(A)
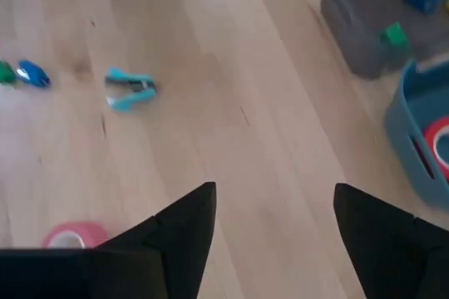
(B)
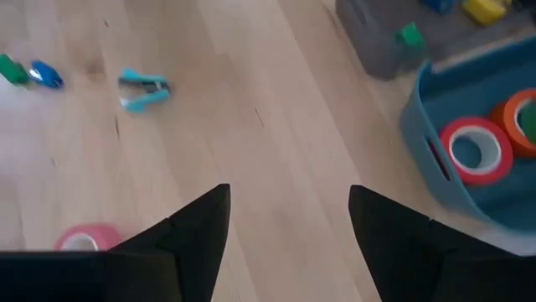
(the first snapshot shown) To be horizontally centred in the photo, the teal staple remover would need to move right.
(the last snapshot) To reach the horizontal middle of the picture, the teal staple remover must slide right.
